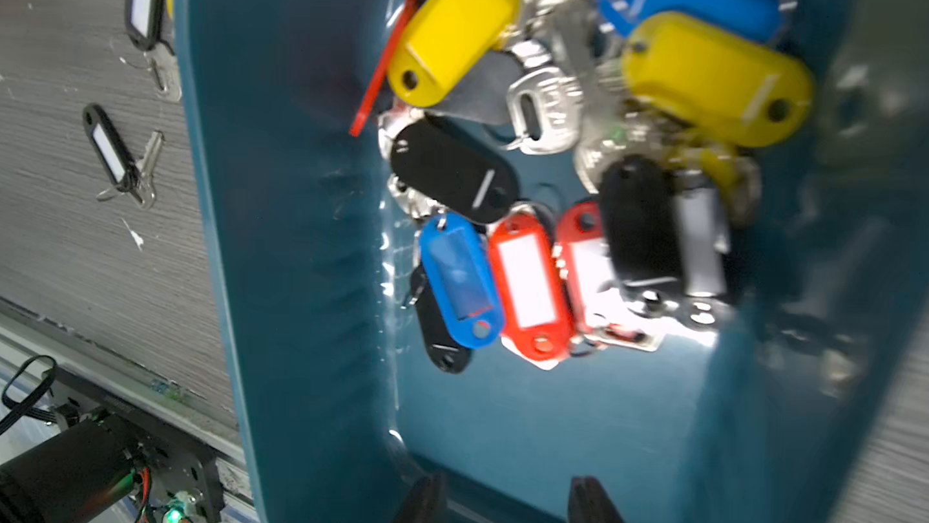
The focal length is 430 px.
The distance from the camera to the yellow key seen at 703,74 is 4 in.
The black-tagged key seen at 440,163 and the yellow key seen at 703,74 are 3 in apart.
